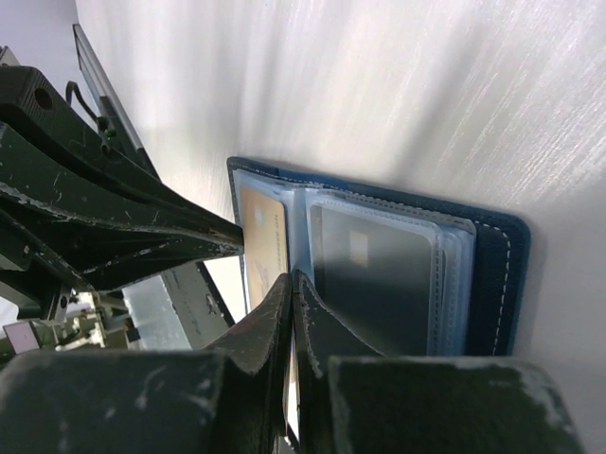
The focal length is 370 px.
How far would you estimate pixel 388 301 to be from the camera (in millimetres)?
112

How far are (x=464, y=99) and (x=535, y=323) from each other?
5.5 centimetres

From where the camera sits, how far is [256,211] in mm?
173

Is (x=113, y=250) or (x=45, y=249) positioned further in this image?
(x=113, y=250)

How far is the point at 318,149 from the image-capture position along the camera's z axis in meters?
0.139

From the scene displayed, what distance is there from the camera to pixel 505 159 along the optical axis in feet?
0.272

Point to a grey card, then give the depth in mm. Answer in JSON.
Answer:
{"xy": [379, 274], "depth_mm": 113}

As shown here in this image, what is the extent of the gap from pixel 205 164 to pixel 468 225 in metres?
0.190

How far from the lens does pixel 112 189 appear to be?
6.29 inches

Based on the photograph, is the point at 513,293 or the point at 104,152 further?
the point at 104,152

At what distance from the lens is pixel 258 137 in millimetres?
176

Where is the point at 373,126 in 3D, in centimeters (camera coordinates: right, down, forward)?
(2.2, -3.2, 11.4)

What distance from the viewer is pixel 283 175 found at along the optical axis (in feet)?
0.535

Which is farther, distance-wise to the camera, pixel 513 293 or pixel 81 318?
pixel 81 318

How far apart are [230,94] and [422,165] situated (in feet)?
0.408

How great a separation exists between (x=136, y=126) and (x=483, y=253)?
0.387 meters

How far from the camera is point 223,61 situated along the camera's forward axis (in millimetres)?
188

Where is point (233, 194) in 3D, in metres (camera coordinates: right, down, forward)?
(-0.038, -0.019, 0.201)
